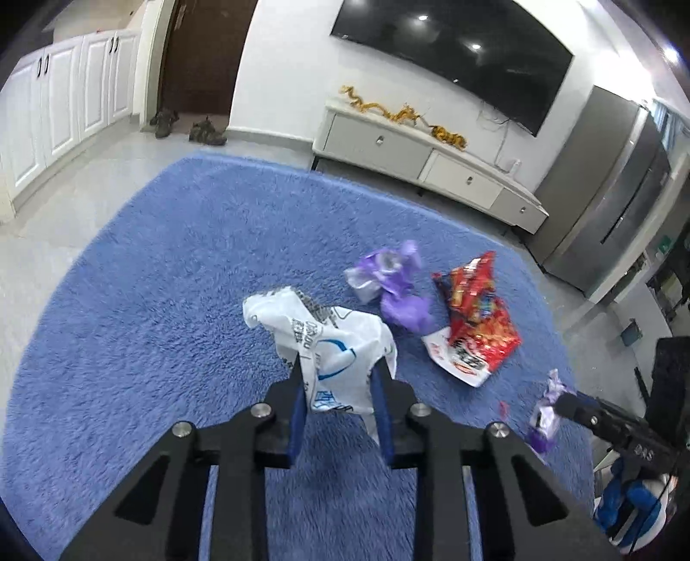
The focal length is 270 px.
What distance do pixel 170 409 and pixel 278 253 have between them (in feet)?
0.519

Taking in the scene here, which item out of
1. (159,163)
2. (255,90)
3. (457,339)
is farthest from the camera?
(255,90)

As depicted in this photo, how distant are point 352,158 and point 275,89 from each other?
0.683 m

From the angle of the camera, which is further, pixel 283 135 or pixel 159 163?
pixel 283 135

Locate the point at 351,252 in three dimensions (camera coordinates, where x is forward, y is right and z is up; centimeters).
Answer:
(26.4, 1.0, 3.9)

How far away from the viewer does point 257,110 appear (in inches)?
52.71

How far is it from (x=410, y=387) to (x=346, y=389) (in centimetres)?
2.7

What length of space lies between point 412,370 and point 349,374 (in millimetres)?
108

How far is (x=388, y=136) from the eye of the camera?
124.5 cm

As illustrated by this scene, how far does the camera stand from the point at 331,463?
13.4 centimetres

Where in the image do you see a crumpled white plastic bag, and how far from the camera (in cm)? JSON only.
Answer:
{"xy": [327, 341], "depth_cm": 10.1}

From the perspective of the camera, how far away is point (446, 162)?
4.444ft

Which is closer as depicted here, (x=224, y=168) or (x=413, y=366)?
(x=413, y=366)

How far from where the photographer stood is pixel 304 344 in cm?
10.0

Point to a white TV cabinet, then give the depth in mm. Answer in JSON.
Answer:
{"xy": [414, 159], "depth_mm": 1356}

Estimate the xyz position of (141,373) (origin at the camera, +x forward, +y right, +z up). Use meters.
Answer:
(0.127, -0.127, -0.052)

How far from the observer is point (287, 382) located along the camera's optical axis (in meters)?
0.090

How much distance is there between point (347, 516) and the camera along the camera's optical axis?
0.112 m

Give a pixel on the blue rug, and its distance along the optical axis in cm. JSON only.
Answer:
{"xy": [151, 302], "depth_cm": 15.9}

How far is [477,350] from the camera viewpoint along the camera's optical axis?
0.227m
